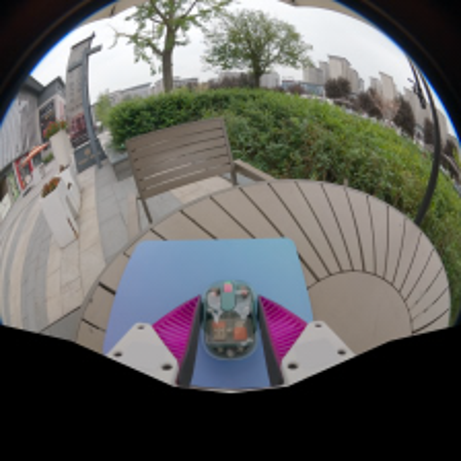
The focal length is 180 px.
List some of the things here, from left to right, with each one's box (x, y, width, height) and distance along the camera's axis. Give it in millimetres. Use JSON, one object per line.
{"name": "blue mouse pad", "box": [103, 239, 210, 150], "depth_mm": 239}
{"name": "brown wooden chair", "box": [126, 117, 111, 107], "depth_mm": 724}

